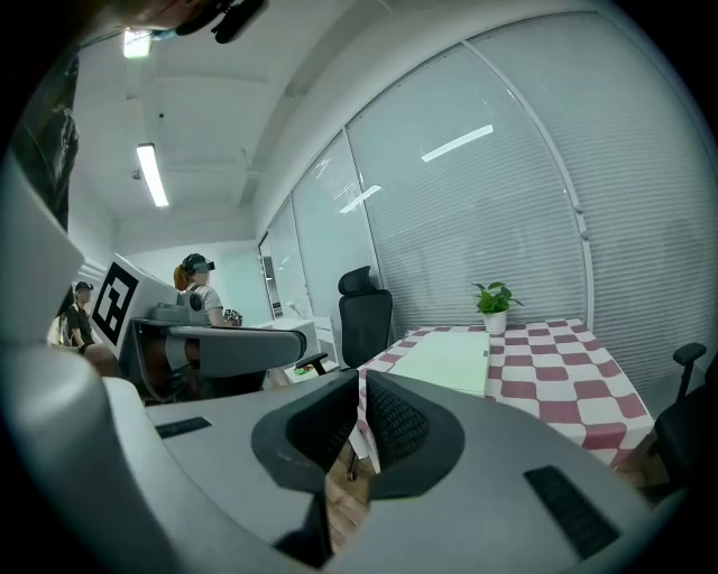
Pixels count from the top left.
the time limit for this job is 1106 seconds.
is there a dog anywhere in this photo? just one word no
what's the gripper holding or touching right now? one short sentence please the gripper isn't holding or touching anything.
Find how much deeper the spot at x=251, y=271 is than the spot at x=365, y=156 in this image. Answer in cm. 218.1
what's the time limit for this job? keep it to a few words 1106 seconds
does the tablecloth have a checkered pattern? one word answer yes
